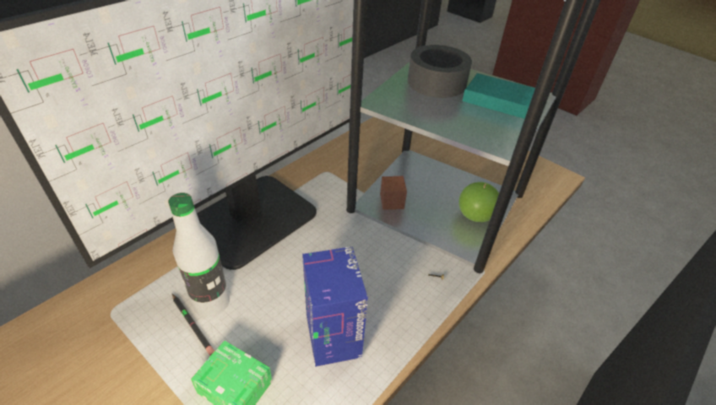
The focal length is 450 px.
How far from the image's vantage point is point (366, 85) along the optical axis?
8.298 ft

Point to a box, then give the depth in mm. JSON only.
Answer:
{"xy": [499, 94], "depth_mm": 758}

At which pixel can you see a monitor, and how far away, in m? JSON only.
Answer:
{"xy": [174, 112], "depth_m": 0.640}

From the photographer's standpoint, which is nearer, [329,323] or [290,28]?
[329,323]

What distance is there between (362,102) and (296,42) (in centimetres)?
14.6

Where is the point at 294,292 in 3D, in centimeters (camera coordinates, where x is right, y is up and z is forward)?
(-10.9, -15.4, 77.3)

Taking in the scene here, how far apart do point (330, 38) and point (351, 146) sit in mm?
196

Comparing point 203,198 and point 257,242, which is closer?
point 203,198

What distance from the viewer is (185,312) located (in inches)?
28.53

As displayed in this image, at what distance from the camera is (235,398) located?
1.941 feet

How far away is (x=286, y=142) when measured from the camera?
85.1 centimetres

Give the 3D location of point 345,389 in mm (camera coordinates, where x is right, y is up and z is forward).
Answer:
(-18, -271, 654)

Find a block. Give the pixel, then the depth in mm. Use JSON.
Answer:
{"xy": [393, 192], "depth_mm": 887}

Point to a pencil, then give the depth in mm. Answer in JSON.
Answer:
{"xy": [193, 325], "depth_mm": 709}

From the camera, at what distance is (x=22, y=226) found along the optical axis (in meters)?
0.904

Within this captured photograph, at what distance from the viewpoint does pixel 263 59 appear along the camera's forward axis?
0.712 meters

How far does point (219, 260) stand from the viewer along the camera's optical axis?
68.2 cm

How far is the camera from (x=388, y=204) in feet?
2.981

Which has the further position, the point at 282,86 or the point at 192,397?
the point at 282,86

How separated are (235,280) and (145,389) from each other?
0.701ft

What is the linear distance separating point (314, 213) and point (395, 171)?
0.223 meters
